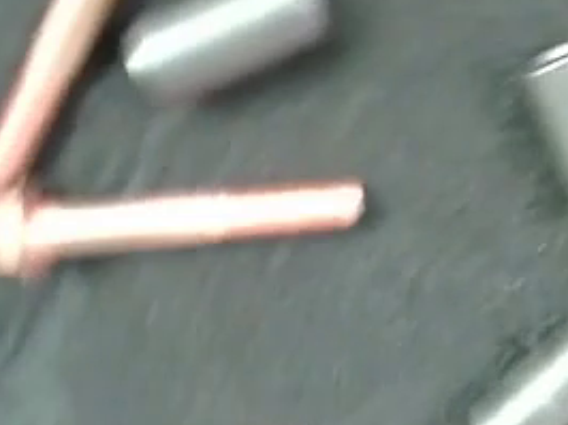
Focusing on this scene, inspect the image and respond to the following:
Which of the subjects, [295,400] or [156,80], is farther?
[295,400]

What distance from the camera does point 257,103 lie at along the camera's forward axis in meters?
0.187

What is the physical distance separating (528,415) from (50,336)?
10.3 cm

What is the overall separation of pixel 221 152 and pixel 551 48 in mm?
66

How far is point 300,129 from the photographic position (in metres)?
0.189

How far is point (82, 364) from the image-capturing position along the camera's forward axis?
215mm

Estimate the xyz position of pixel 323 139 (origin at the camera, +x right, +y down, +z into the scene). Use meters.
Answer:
(0.008, -0.014, 0.189)

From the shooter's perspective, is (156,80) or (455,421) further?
(455,421)

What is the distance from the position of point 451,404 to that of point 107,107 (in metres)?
0.095

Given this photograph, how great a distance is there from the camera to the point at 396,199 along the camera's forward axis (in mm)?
192

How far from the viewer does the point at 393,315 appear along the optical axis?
0.665ft

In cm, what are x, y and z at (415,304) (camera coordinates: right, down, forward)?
(2.7, 1.9, 20.1)

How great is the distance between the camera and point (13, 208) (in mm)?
189

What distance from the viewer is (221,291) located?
0.672 ft

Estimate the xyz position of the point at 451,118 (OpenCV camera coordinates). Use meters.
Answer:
(0.032, -0.018, 0.185)

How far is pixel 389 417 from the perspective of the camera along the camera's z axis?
0.698 feet

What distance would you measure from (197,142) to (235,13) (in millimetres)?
34

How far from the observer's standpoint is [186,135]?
19.2 centimetres

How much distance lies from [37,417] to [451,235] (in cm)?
10.2

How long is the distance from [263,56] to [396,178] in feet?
0.127
